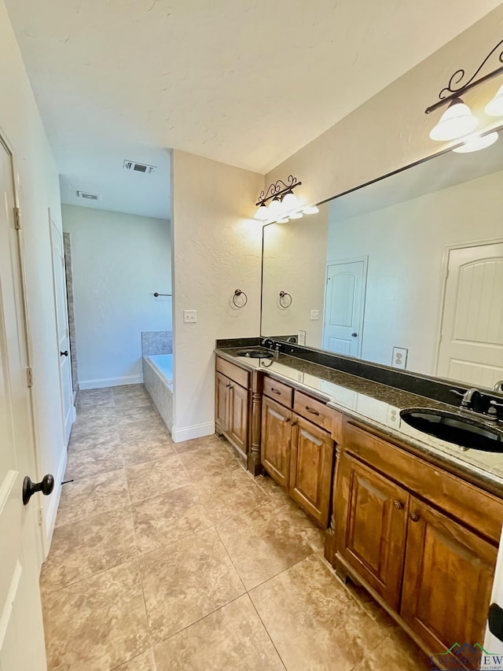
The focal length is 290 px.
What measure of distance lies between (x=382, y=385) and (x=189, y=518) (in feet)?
4.93

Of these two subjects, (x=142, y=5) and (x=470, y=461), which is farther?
(x=142, y=5)

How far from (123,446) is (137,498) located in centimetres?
80

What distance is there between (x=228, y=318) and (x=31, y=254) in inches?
65.2

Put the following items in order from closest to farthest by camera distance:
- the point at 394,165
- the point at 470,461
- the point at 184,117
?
1. the point at 470,461
2. the point at 394,165
3. the point at 184,117

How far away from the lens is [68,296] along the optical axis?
3562 mm

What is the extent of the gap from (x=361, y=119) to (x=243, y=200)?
1266 millimetres

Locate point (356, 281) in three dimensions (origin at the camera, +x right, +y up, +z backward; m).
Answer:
(0.78, 0.41, -2.13)

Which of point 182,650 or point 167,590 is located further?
point 167,590

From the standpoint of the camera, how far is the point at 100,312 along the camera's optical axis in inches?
166

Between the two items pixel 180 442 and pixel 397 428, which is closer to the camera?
pixel 397 428

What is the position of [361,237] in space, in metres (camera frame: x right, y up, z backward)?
(0.80, 0.71, -2.08)

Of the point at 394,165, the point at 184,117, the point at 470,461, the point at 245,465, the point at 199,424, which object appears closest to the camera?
the point at 470,461

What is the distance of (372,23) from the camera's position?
132 centimetres

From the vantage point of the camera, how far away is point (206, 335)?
2807mm

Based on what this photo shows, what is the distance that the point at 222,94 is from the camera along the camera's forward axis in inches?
69.9

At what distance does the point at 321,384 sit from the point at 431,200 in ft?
4.09

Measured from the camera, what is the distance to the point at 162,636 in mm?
1194

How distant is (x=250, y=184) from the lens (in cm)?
287

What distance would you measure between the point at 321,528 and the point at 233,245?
2407mm

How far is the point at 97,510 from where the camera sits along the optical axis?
1.91 metres

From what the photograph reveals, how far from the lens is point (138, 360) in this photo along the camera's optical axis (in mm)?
4586

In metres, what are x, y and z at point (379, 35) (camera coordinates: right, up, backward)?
(0.62, 1.45, -1.38)
